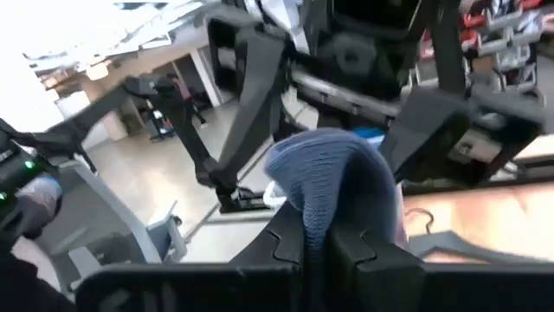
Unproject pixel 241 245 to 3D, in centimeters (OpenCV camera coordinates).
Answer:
(-31.4, 77.9, 245.6)

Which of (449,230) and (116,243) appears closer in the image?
(449,230)

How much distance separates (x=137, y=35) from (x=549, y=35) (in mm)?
5408

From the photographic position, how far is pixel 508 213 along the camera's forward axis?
1.618ft

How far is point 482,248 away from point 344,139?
0.495m

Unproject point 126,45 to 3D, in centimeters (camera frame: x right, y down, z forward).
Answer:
(-264.8, -196.3, 485.1)

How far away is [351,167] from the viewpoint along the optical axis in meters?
0.083

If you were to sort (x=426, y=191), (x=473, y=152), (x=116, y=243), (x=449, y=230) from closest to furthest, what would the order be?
(x=473, y=152), (x=449, y=230), (x=426, y=191), (x=116, y=243)

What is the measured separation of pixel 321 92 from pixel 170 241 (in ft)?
5.487

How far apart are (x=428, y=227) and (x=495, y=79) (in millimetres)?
2243

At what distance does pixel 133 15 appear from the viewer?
480.2 cm

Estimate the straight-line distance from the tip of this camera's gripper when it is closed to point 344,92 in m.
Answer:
0.080

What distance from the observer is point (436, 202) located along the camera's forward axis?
58.8 cm

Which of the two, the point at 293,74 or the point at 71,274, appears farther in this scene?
the point at 71,274

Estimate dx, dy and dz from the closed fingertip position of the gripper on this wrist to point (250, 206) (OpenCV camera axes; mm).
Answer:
(-92, 132, 740)

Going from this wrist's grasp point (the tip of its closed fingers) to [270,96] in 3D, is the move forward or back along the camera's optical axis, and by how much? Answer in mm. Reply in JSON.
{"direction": "forward", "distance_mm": 42}

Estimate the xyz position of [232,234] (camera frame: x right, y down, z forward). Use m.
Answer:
(-0.439, 0.750, 2.710)

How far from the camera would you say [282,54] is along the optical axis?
151 mm

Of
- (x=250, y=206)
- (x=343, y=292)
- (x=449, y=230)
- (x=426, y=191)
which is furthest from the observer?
(x=250, y=206)

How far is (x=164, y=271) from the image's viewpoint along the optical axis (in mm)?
34

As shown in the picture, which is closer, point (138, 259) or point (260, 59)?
point (260, 59)

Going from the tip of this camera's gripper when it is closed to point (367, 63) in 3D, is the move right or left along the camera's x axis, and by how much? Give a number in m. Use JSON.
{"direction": "right", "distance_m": 0.039}

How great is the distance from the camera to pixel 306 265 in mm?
77

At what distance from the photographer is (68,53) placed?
444.6 cm

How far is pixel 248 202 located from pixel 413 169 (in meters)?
0.752

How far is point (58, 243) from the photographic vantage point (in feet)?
4.434

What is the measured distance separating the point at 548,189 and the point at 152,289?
0.706 meters
